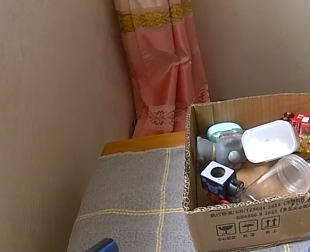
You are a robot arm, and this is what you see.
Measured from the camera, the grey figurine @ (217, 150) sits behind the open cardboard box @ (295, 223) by 11.7 cm.
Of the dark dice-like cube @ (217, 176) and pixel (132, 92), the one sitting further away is pixel (132, 92).
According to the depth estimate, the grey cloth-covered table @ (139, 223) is 37.7 cm from the camera.
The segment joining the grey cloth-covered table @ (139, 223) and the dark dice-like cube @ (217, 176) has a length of 12.5 cm.
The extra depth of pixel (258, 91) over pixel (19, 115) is 81.6 cm.
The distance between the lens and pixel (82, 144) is 62.3 cm.
